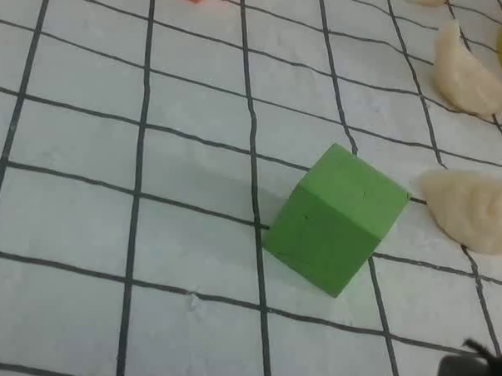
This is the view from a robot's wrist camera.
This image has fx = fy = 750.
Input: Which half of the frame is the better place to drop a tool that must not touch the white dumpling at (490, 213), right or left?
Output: Left.
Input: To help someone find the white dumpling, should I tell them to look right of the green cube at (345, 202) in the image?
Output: Yes.
